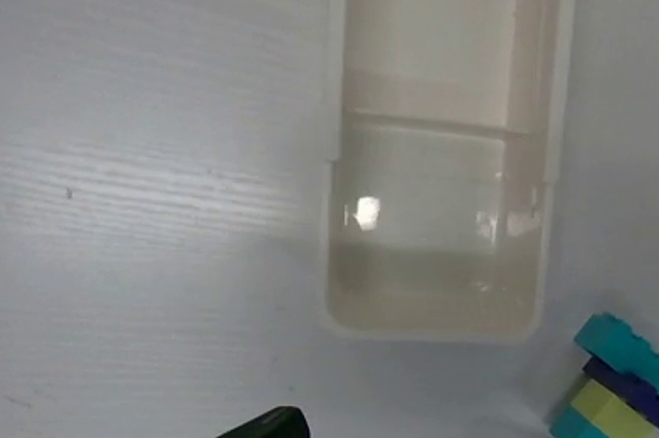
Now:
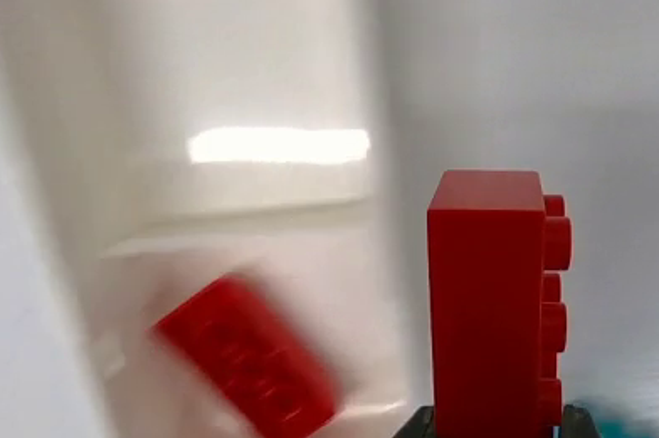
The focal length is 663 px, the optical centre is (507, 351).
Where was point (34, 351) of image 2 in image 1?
[209, 200]
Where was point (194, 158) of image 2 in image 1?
[385, 76]
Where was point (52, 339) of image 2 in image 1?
[227, 193]
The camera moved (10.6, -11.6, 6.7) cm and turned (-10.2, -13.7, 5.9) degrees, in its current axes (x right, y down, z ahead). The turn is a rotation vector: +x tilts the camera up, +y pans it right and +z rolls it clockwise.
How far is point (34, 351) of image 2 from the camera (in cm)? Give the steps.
Same point in image 1: (209, 200)
Lens distortion: too large to triangulate
Estimated depth ≈ 24.9 cm
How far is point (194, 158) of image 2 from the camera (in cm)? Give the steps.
Same point in image 1: (385, 76)
Lens distortion: small
Without the rotation = (385, 76) rotated by (10.2, 13.7, -5.9) degrees = (505, -60)
Shift in x = 505 - 194 = 311 px
Pixels from centre = 505 - 507 = -2 px
Depth = (focal length × move right - pixels from centre × move ahead) / shift = (663 × 10.6 - (-2) × 6.7) / 311 = (7027.8 - (-13.4)) / 311 = 7041.2 / 311 = 22.6 cm
